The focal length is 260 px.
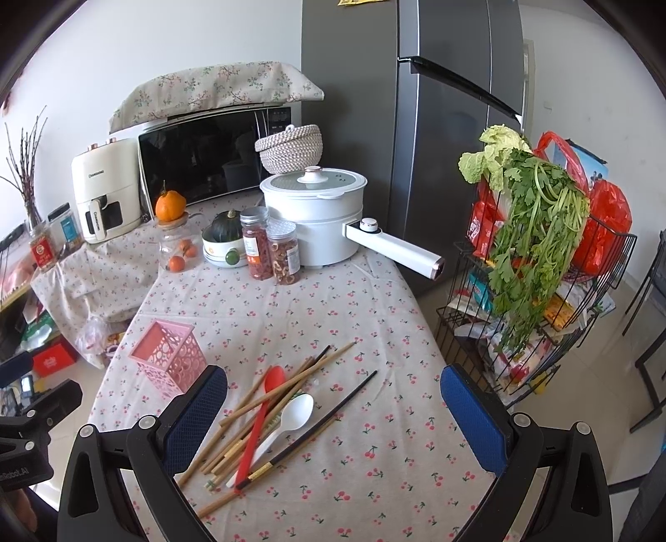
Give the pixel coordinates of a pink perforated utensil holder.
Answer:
[169, 359]

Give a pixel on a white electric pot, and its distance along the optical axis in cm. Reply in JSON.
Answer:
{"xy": [321, 217], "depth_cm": 47.9}

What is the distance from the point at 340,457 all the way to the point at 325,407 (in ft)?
0.241

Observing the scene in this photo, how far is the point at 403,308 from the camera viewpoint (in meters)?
0.466

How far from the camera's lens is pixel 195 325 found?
423mm

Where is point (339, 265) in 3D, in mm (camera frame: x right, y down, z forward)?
(9, -64, 578)

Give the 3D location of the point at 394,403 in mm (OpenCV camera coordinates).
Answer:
(80, 147, 316)

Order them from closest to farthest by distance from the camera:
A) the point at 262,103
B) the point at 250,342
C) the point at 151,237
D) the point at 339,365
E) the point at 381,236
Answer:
the point at 339,365 → the point at 250,342 → the point at 381,236 → the point at 262,103 → the point at 151,237

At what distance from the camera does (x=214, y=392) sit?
92 mm

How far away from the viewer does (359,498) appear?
213mm

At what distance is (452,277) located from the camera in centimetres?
103.3

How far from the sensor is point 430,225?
0.748m

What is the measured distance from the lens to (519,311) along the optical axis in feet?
0.936

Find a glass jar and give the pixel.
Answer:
[179, 246]

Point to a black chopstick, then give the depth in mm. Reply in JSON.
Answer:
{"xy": [328, 416], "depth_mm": 300}

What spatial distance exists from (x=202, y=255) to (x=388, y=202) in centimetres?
53.7

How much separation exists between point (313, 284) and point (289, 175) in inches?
10.76

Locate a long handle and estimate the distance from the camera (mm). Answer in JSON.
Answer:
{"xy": [396, 248], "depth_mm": 443}

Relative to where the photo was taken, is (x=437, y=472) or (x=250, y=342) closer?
(x=437, y=472)

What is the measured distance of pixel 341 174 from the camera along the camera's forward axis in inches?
22.35

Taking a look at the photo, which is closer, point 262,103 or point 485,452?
point 485,452

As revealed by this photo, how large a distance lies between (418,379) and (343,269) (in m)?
0.303

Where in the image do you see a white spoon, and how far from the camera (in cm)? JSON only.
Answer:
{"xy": [287, 421], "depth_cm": 29.0}
